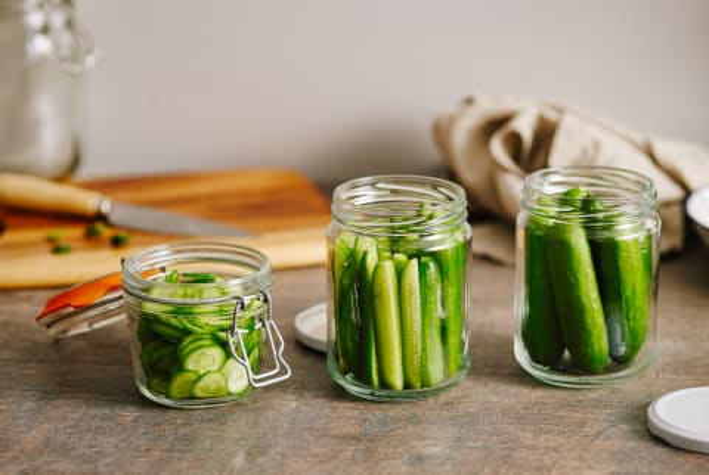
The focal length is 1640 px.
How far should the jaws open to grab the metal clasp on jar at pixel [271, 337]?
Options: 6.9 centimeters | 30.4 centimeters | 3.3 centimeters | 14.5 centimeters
3.3 centimeters
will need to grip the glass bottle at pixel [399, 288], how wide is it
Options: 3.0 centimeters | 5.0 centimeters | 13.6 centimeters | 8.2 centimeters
8.2 centimeters
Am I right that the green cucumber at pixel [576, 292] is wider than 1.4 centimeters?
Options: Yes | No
Yes
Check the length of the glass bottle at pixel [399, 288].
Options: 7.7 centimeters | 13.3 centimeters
13.3 centimeters
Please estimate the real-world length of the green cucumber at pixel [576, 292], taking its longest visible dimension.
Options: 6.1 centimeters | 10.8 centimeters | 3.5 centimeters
10.8 centimeters
